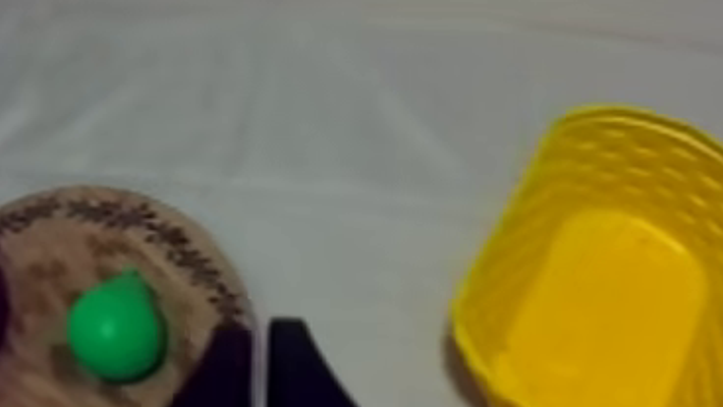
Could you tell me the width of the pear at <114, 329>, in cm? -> 6.3cm
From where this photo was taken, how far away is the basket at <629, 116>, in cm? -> 44.8cm
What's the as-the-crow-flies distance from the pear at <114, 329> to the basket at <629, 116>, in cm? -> 35.5cm
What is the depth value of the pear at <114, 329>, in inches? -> 18.8in
